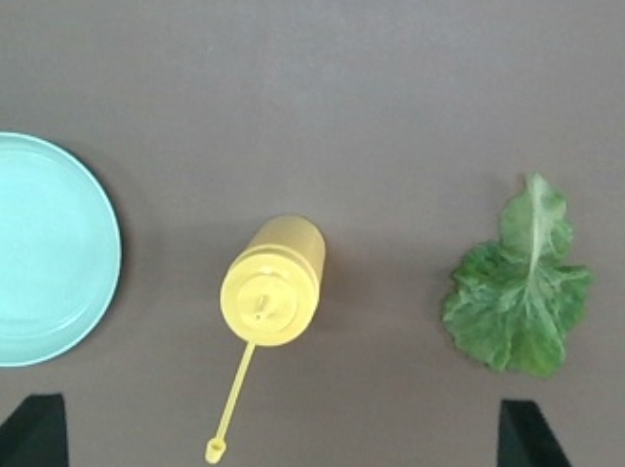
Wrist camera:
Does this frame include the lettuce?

Yes.

